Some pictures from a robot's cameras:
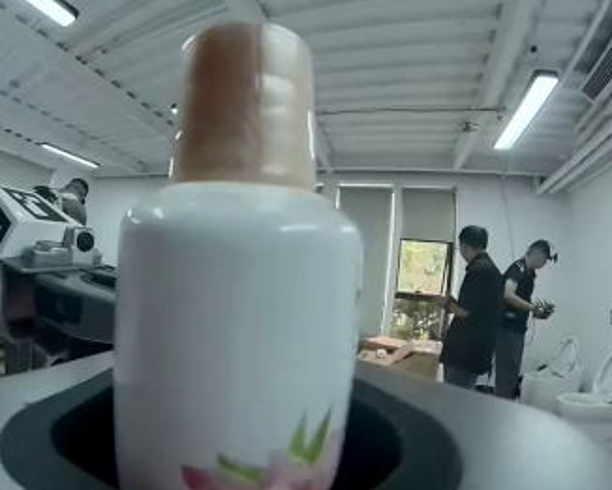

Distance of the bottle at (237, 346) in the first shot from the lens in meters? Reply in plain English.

About 0.06m from the camera.

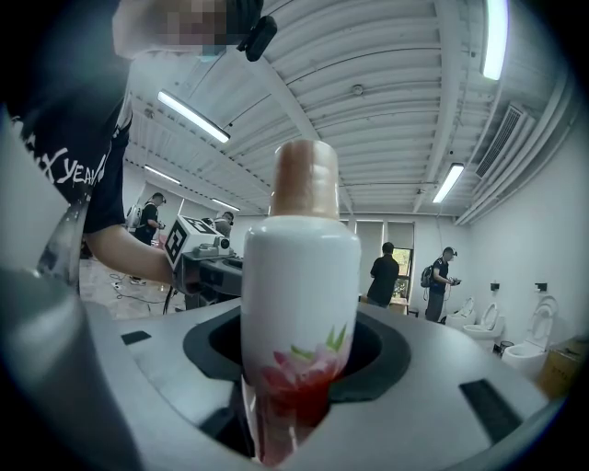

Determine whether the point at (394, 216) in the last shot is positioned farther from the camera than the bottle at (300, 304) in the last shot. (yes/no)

Yes.

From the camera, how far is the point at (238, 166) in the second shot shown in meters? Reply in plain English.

Its depth is about 3.14m.

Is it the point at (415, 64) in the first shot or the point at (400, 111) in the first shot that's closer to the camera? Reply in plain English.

The point at (415, 64) in the first shot sits closer.

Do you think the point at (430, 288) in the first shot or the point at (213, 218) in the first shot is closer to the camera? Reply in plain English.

Closer: the point at (213, 218) in the first shot

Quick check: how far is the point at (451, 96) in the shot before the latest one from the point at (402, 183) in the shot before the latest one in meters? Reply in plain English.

Straight line: 1.75m.

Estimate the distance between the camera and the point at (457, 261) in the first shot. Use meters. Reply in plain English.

4.02m, roughly.

